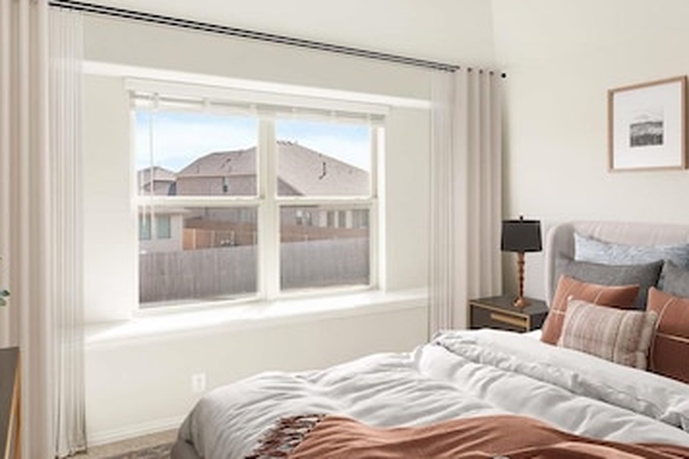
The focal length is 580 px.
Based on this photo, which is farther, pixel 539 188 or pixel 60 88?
pixel 539 188

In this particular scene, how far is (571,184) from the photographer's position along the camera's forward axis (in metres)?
3.91

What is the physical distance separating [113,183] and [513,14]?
290cm

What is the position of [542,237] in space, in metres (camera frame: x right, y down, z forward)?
(1.46, 0.05, 4.11)

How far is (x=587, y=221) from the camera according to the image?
3.62m

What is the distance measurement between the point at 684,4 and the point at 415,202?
7.96 ft

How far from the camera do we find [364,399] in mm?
2197

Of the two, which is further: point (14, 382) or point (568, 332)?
point (568, 332)

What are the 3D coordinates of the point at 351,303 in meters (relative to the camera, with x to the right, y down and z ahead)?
(0.07, 0.51, 4.24)

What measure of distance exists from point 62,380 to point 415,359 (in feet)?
6.15

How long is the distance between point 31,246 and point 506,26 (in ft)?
10.8

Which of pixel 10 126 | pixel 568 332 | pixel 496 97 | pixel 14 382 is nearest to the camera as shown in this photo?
pixel 14 382

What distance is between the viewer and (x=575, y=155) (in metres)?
3.86

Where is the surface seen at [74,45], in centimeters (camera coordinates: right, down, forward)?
(-142, -99, 320)

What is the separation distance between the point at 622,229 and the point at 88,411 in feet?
10.6

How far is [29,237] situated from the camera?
3.19 meters

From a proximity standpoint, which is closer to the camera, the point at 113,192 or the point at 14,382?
the point at 14,382

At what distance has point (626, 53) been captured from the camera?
3419mm

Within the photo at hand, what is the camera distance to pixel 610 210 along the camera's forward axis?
11.9ft

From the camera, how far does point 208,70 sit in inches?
140

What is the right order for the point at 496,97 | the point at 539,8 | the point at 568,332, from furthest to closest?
the point at 496,97 → the point at 539,8 → the point at 568,332

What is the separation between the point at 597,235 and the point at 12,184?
129 inches

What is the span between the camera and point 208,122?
4060 millimetres
